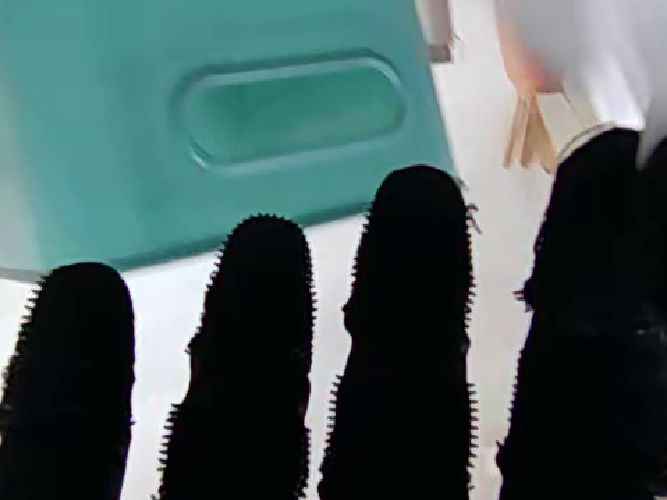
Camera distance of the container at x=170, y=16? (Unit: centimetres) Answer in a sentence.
Measured from the camera, the container at x=170, y=16 is 23.0 centimetres away.
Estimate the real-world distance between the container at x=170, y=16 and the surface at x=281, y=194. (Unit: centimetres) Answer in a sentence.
The vector from the container at x=170, y=16 to the surface at x=281, y=194 has a length of 6.2 centimetres.
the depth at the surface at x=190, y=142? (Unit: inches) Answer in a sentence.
The distance between the lens and the surface at x=190, y=142 is 9.0 inches.
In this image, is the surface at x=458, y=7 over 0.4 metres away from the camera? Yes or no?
Yes
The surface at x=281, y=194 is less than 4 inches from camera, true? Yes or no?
No
